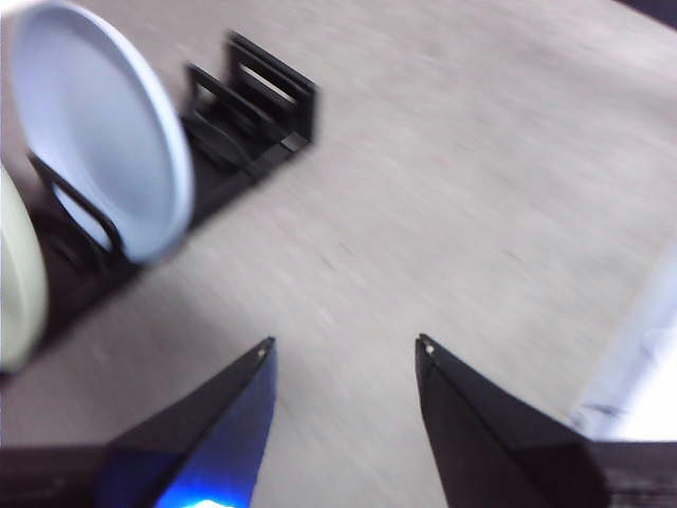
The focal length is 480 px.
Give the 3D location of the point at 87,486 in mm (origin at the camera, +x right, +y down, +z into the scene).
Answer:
(-28, 25, 52)

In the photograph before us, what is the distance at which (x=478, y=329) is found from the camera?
1.407ft

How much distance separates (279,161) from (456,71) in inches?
10.82

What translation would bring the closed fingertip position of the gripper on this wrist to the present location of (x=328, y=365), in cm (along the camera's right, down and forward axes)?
(-1.5, 6.4, 26.3)

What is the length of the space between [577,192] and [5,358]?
542 millimetres

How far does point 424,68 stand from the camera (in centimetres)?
60.7

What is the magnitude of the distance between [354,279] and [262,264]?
86mm

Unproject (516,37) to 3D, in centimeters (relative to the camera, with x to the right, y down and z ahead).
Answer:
(23.2, -29.6, 65.7)

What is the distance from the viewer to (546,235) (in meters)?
0.489

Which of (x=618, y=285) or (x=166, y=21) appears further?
(x=166, y=21)

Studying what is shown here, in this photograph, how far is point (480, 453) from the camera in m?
0.087

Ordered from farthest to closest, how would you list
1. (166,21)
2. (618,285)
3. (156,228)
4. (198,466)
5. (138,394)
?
1. (166,21)
2. (618,285)
3. (156,228)
4. (138,394)
5. (198,466)

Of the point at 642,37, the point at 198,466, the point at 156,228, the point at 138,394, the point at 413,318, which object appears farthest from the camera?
the point at 642,37

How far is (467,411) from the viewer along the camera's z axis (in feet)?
0.300

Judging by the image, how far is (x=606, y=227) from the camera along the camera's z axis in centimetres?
50.3

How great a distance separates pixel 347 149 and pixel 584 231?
262 millimetres

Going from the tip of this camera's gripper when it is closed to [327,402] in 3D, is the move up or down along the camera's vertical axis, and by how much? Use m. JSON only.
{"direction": "down", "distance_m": 0.090}

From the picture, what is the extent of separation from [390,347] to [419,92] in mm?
329

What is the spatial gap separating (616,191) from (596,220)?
54 mm

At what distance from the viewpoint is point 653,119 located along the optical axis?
1.964ft

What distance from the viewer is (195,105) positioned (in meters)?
0.491

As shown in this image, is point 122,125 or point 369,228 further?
point 369,228

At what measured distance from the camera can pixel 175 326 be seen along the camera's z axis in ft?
1.315

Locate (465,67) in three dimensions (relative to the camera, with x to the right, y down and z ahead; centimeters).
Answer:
(15.2, -24.0, 61.6)

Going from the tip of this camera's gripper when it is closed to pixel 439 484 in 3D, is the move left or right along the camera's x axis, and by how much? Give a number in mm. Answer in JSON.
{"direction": "right", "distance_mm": 69}

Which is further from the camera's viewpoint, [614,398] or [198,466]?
[614,398]

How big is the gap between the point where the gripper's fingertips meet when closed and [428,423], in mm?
30
